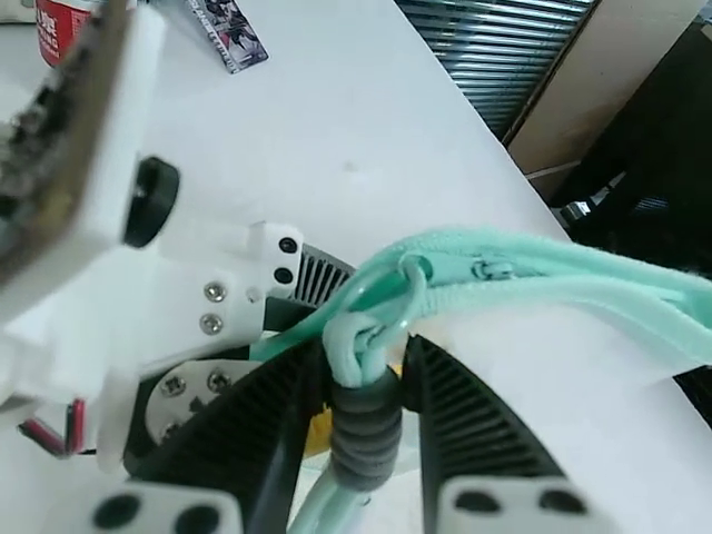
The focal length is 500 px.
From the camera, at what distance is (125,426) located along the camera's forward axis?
14.0cm

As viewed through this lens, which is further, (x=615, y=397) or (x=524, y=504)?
(x=615, y=397)

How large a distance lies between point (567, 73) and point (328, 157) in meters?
0.776

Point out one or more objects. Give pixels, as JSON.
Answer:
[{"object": "teal pouch", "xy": [533, 279]}]

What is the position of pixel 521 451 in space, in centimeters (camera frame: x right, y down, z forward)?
(2.7, 3.2, 8.9)

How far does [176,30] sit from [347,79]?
0.536 feet

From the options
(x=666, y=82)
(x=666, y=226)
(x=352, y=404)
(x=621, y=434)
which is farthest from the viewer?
(x=666, y=82)

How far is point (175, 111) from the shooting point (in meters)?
0.399

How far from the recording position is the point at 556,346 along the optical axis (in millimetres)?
430

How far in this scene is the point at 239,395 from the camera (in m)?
0.107

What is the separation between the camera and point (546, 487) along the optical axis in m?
0.079

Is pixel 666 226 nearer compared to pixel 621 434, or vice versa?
pixel 621 434

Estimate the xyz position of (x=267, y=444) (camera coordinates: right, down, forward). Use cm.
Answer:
(-1.8, 3.3, 9.3)

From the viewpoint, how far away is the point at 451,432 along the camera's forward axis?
0.094 meters

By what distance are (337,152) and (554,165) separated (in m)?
1.015

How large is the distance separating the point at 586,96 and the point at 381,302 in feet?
3.836

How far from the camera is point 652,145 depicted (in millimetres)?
592

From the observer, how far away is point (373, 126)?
48.7 cm
